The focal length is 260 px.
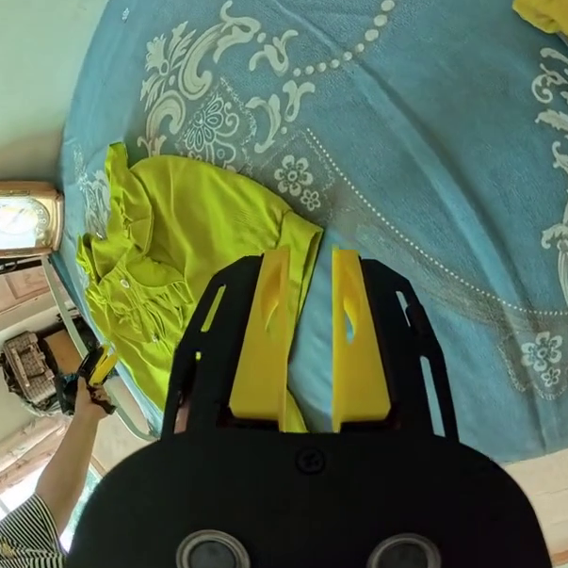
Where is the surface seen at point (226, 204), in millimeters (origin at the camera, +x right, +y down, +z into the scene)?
(-58, -77, 250)

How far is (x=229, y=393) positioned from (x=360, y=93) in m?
0.20

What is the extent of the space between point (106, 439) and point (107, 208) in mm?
3291

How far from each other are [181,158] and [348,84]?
202 millimetres

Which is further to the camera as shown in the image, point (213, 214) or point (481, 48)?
point (213, 214)

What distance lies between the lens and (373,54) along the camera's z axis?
134 millimetres

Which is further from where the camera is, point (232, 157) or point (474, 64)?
point (232, 157)

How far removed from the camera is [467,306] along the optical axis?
0.17 m

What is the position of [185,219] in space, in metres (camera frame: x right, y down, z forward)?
(-0.115, -0.072, 0.286)

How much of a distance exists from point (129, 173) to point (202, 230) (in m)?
0.16

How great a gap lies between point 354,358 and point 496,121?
17.0 centimetres

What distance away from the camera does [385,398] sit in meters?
0.06

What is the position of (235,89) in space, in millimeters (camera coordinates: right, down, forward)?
(-50, -184, 207)

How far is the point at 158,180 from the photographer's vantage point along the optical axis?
0.29m

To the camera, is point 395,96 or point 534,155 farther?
point 395,96

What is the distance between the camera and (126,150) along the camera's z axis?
0.34 m

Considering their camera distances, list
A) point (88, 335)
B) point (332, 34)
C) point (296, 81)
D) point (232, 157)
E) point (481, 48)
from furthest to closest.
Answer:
1. point (88, 335)
2. point (232, 157)
3. point (296, 81)
4. point (332, 34)
5. point (481, 48)

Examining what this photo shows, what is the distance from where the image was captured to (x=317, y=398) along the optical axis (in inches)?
11.62

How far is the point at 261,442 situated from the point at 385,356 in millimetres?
42

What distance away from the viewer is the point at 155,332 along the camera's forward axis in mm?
466

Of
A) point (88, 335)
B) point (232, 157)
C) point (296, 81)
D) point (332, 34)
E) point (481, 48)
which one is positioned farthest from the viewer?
point (88, 335)

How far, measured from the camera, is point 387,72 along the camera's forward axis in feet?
0.44

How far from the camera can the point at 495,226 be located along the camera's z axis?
136 millimetres
